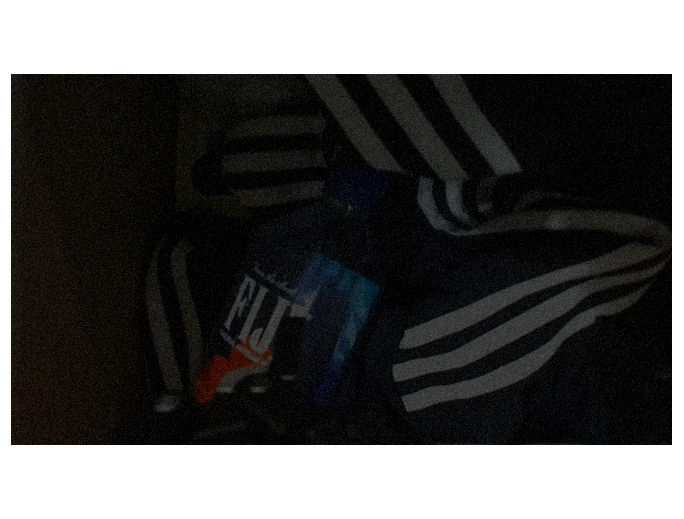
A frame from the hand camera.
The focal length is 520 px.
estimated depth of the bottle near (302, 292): 10 in
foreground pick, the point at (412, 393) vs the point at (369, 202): the point at (369, 202)
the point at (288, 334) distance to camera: 6 in
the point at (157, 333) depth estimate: 12 in
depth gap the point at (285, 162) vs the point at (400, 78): 3 in
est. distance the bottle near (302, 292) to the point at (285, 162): 3 in
